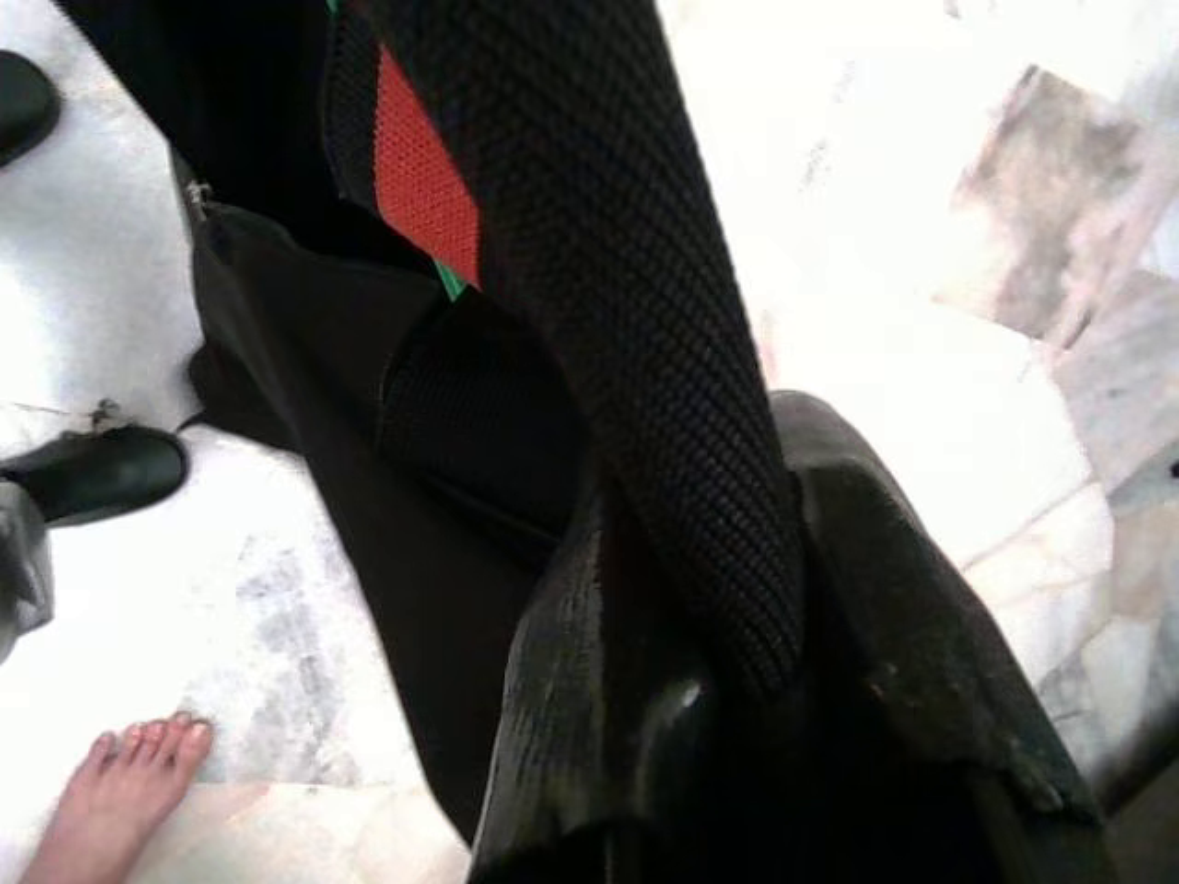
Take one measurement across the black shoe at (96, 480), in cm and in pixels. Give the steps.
Physical span ≈ 6.7 cm
Edge pixels: (85, 435), (105, 516)
Span in the image = √((105 - 85)² + (516 - 435)²) = 83 px
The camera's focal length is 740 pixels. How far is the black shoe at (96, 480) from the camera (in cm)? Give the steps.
Distance from the camera = focal length × physical span / span in the image = 740 × 6.7 / 83 = 59.7 cm
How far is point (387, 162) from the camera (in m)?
0.086
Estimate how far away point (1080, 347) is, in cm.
98.8
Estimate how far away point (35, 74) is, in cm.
55.9
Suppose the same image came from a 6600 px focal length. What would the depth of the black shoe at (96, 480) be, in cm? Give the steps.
Distance from the camera = focal length × physical span / span in the image = 6600 × 6.7 / 83 = 532.8 cm
